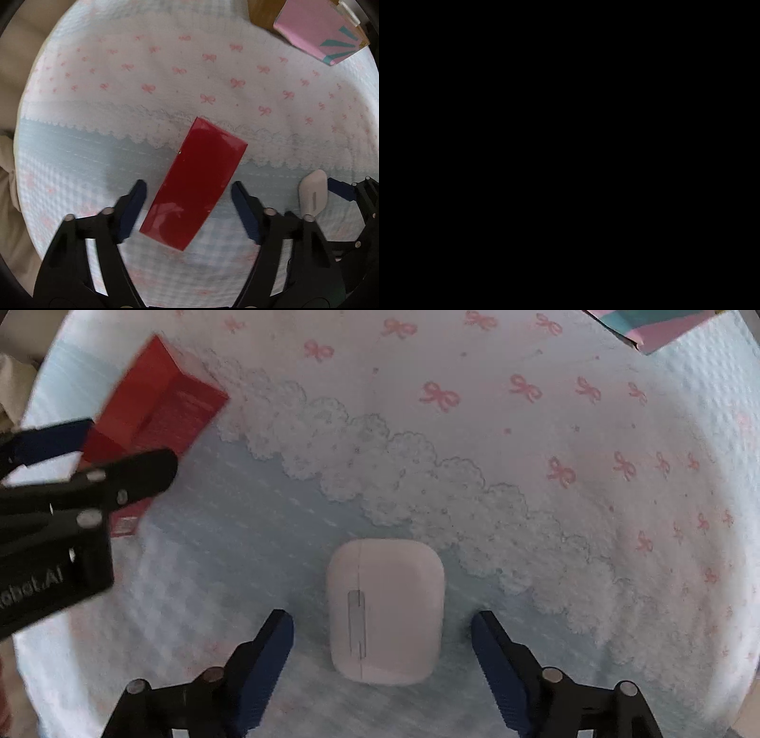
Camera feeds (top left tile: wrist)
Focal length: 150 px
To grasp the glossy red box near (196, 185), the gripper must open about 1.7 inches.
